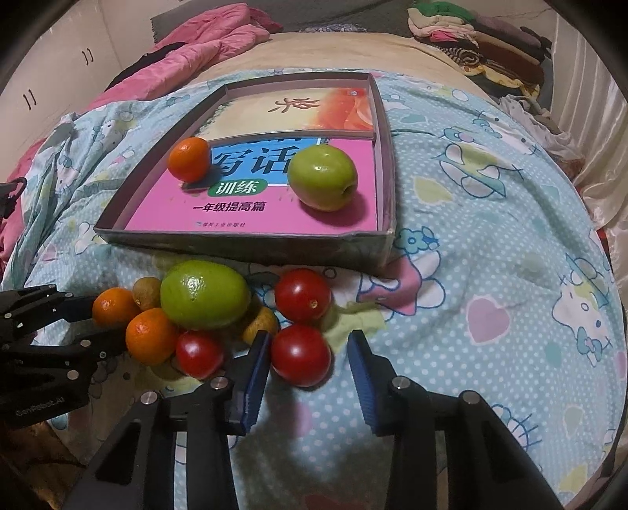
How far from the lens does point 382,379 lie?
77 millimetres

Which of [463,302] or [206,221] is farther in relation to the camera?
[206,221]

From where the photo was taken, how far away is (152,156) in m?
0.190

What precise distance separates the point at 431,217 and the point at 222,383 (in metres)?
0.153

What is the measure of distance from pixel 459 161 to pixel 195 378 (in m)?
0.259

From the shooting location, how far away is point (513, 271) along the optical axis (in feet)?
0.397

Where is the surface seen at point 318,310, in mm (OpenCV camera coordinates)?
(3, 17, 116)

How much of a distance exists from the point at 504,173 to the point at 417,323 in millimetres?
172

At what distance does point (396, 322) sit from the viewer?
0.118 meters

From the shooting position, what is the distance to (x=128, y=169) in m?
0.207

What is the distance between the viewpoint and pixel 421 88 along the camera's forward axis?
10.63 inches

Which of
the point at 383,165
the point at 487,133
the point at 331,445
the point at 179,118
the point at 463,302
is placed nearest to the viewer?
the point at 331,445

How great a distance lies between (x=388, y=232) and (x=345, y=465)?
11.1cm

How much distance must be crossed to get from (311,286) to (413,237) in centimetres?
7.3

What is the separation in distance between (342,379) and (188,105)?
1.501 feet

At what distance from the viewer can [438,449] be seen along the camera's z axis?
8.5 centimetres

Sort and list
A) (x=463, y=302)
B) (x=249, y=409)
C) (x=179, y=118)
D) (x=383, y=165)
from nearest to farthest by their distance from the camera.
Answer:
(x=249, y=409) → (x=463, y=302) → (x=383, y=165) → (x=179, y=118)

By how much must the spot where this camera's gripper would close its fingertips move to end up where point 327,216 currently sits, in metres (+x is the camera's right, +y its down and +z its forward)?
(0.009, -0.073, 0.018)

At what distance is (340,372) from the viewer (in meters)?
0.110

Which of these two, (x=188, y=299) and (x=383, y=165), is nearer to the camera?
(x=188, y=299)

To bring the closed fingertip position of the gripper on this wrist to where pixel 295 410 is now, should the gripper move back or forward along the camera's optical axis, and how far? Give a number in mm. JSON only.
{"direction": "back", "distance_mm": 23}

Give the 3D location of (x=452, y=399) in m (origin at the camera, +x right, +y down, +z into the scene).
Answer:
(0.047, 0.041, 0.062)

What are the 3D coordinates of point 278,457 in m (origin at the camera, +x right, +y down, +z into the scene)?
(-0.017, 0.091, 0.094)

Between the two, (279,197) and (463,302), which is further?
(279,197)

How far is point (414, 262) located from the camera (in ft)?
0.412

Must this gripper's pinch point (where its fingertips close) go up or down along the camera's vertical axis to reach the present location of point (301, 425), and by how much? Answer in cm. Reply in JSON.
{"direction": "down", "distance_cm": 3.7}

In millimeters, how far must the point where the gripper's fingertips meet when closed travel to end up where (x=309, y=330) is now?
20
